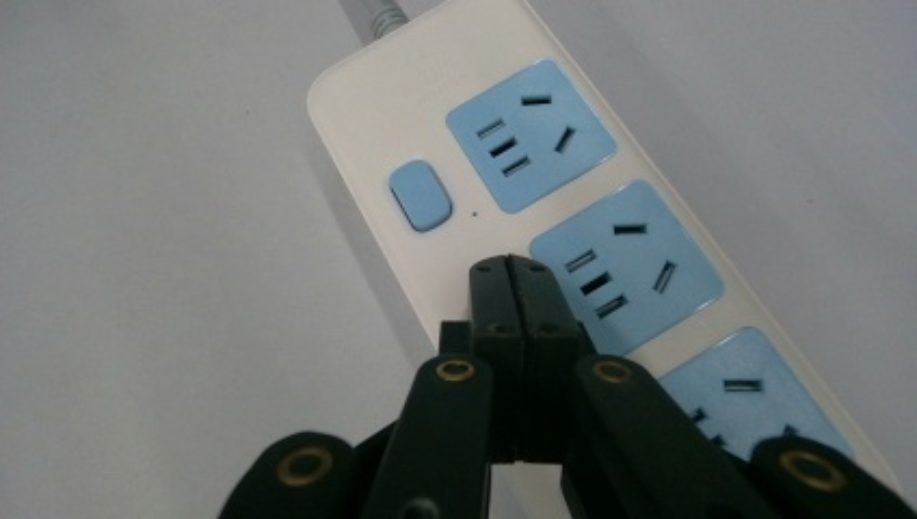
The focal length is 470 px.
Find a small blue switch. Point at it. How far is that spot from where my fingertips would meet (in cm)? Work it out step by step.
Where the fingertips would meet: at (494, 286), depth: about 11.2 cm
Small blue switch: at (420, 195), depth: about 12.0 cm
Ahead = object depth - fingertip depth = 12.0 - 11.2 = 0.8 cm
Right of the fingertips: about -1.8 cm
Down from the fingertips: about -2.3 cm
Distance = sqrt(ahead^2 + right^2 + down^2) = sqrt(0.8^2 + (-1.8)^2 + (-2.3)^2) = 3.0 cm
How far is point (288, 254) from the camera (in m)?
0.154
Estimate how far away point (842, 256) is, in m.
0.133
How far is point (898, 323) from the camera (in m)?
0.127
